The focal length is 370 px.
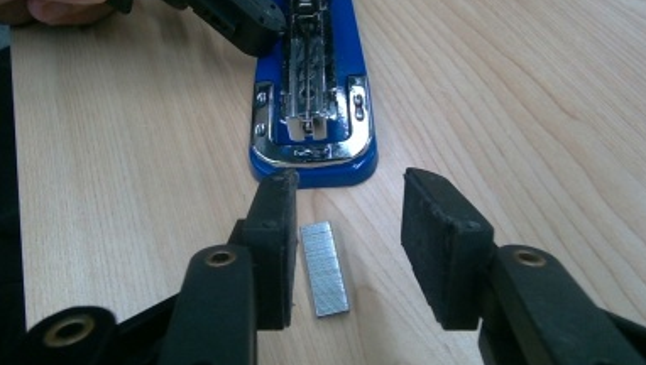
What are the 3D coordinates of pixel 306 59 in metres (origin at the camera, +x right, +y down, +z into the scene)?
(-0.007, -0.055, 0.164)

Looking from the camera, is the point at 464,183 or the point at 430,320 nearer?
the point at 430,320

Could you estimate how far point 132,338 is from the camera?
60mm

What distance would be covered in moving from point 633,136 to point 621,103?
0.063 feet

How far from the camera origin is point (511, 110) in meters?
0.180

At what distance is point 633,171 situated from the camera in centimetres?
16.2

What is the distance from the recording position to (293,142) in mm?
158

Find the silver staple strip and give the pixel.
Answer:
(323, 266)

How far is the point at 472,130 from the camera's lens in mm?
176

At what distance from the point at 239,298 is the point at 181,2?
15.3 cm

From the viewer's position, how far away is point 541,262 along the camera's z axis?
0.066 metres

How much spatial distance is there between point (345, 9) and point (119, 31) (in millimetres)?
136

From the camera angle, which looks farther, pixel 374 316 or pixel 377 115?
pixel 377 115

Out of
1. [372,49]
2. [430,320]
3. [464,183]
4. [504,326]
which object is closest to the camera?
[504,326]

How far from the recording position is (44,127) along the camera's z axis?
7.44 inches

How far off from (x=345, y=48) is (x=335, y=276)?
113 mm

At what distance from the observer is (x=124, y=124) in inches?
7.37

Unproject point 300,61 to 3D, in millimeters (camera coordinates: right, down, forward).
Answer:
(-10, -54, 164)
